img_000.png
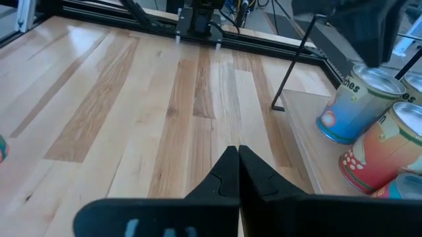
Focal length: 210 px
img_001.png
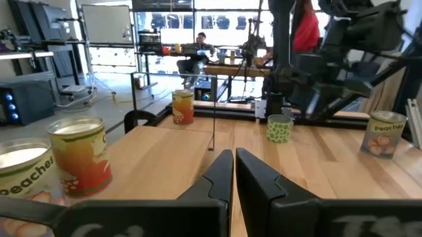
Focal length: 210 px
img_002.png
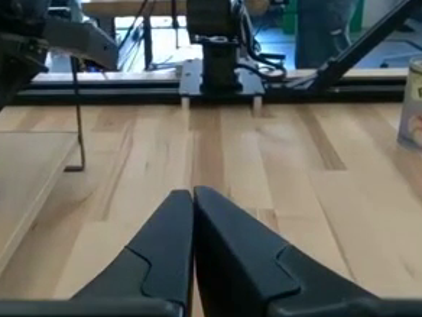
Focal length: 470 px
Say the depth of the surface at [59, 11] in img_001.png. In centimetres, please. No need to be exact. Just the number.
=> 350
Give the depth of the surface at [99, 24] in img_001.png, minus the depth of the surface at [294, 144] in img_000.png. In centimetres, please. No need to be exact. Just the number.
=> 324
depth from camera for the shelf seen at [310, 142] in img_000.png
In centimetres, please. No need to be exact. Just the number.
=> 32
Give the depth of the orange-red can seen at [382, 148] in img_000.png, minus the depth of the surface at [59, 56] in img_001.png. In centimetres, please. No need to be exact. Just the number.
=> -325
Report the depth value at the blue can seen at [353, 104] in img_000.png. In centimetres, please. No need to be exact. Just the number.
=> 30
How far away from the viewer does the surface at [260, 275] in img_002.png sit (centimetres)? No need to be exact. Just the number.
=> 7
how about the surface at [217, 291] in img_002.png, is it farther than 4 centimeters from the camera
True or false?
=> true
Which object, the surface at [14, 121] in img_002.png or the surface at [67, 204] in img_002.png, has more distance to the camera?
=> surface at [14, 121] in img_002.png
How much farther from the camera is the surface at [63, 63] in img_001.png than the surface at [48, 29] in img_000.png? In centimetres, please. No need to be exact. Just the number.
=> 304
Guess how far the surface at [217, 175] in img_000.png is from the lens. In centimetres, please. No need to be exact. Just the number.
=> 7
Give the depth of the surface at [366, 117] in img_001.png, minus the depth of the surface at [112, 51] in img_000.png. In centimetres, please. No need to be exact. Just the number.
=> 22
